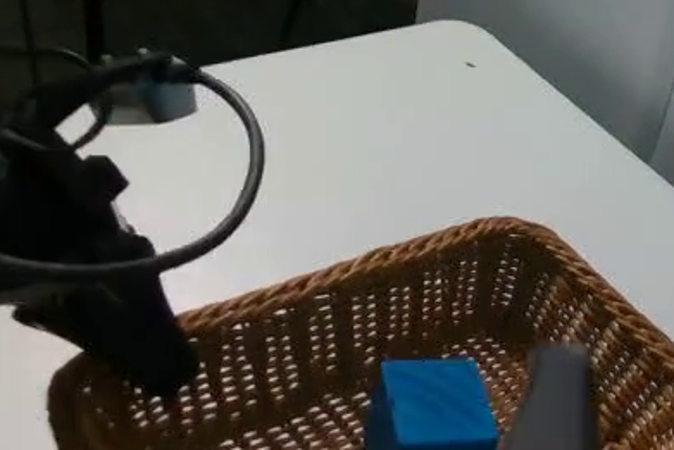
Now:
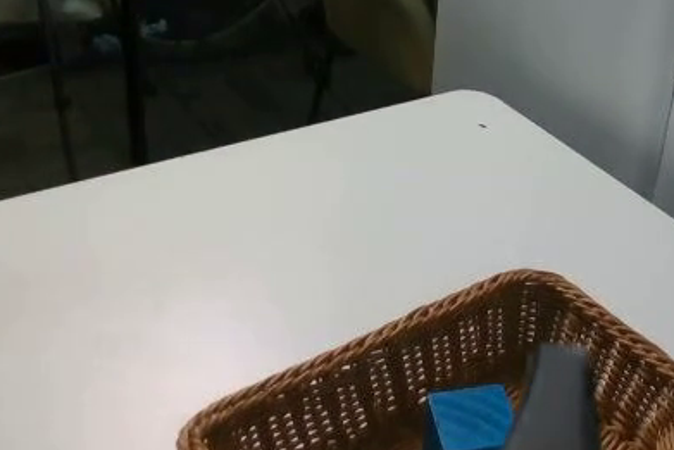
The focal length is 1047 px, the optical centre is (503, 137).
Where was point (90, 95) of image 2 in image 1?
out of view
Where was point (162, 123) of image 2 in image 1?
[132, 9]
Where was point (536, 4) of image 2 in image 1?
out of view
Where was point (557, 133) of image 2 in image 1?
[551, 76]
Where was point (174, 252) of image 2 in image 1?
hidden
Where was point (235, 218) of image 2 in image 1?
[183, 163]
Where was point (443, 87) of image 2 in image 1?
[430, 13]
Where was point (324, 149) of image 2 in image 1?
[291, 84]
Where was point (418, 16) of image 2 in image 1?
out of view
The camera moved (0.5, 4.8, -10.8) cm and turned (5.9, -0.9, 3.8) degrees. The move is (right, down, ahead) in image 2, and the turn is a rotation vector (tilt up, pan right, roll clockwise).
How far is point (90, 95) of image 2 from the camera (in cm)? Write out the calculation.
Same point in image 1: out of view, so can't triangulate
Depth: about 268.6 cm
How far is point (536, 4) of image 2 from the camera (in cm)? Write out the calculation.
Same point in image 1: out of view, so can't triangulate
Depth: about 116.6 cm
